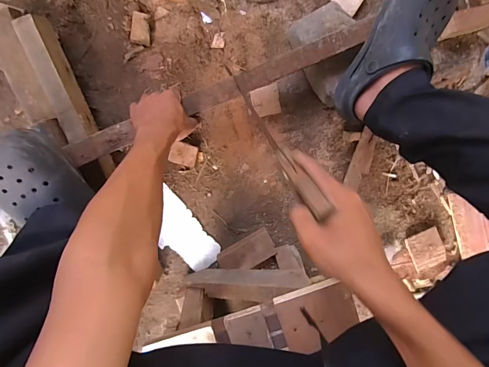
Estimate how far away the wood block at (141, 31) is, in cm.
65.4
